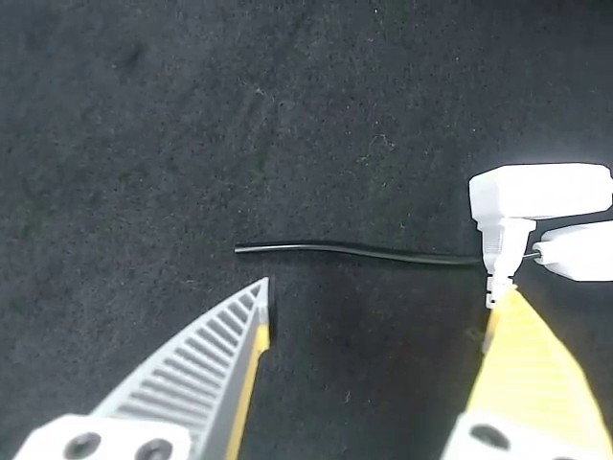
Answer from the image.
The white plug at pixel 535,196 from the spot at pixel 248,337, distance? 128 mm
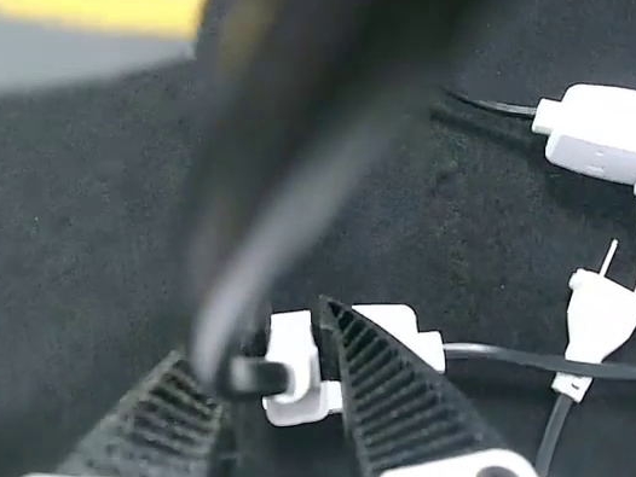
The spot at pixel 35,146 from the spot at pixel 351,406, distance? 183 mm
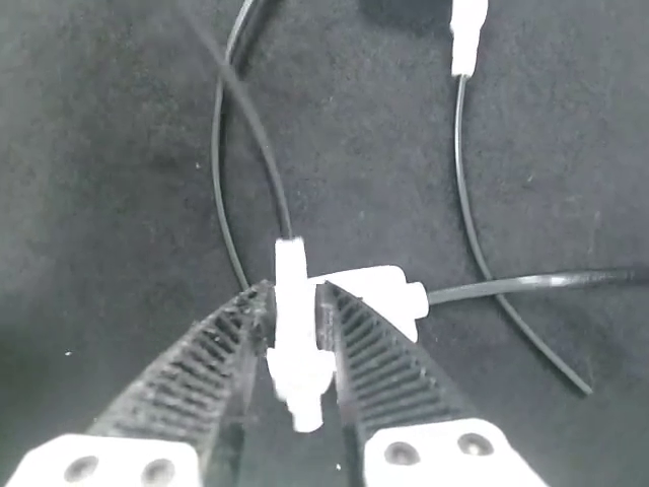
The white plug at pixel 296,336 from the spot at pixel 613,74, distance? 156 mm
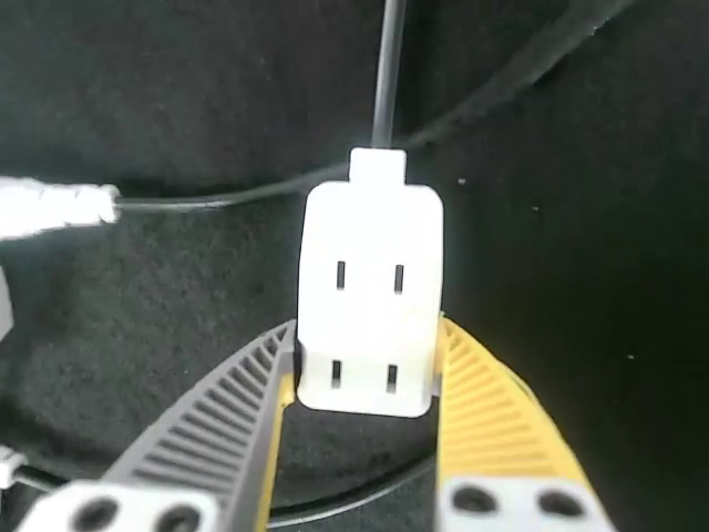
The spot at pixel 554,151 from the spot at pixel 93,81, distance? 102 mm
